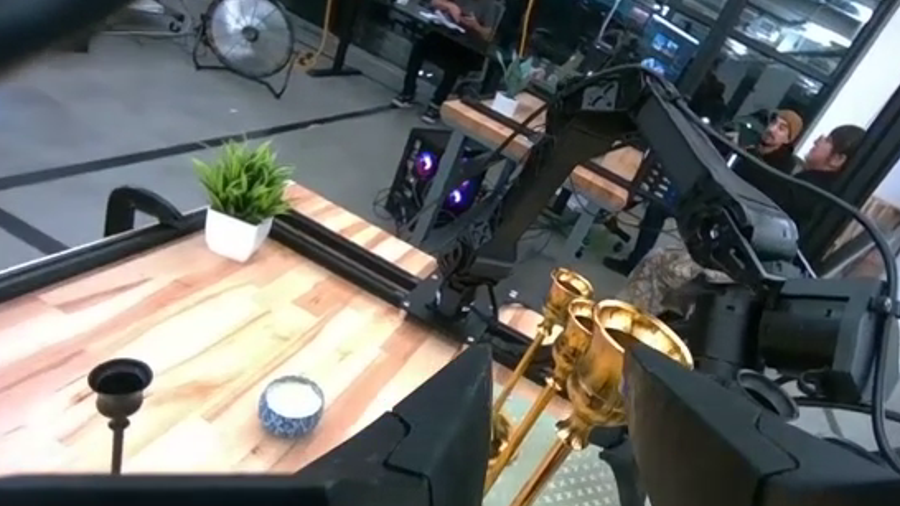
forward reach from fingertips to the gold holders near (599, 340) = 0.044 metres
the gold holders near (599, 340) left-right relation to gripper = right
